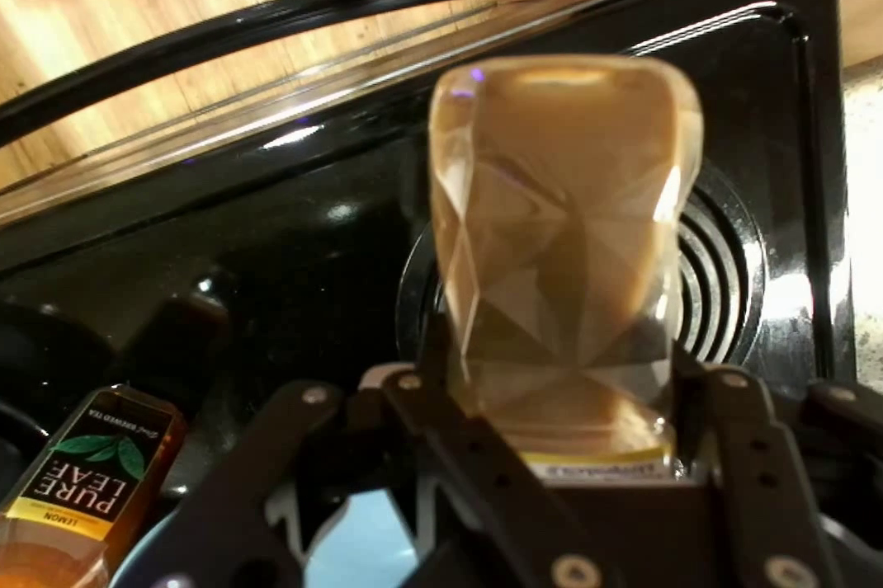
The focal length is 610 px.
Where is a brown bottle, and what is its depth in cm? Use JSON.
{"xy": [58, 535], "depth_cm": 28.5}
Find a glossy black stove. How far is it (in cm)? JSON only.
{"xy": [296, 215], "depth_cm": 35.1}
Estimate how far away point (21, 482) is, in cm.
30.1
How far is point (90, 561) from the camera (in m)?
0.288
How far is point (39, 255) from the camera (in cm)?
35.4
